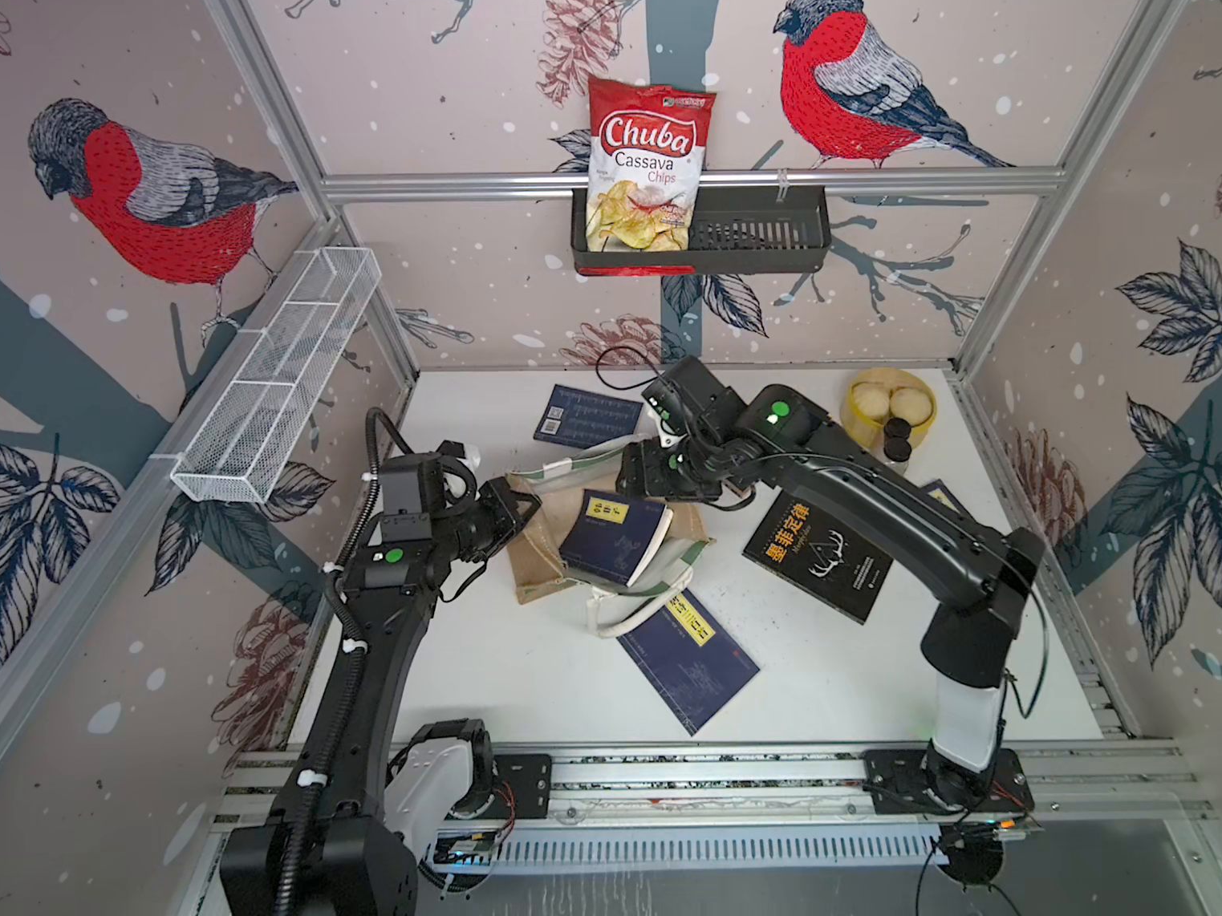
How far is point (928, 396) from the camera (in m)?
1.09
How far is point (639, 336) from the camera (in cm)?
123.0
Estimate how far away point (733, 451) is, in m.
0.51
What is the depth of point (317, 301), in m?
0.90
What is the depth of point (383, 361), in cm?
119.8
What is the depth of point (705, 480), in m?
0.61
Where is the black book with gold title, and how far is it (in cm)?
(837, 566), 92.2 cm
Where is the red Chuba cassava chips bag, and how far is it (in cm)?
(647, 140), 83.9 cm
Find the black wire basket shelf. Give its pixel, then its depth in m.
(760, 229), 0.958 m
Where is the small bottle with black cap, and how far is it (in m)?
(897, 449), 0.978 m
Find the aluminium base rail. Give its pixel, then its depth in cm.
(704, 794), 74.4 cm
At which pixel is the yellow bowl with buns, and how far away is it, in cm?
(876, 397), 109.3 cm
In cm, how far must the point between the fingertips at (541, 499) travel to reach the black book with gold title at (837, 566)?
47.7
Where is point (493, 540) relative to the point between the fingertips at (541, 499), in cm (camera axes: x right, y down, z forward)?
-3.9, 3.5, -9.4
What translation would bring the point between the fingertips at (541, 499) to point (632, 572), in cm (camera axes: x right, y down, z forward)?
12.1, 10.8, 3.4
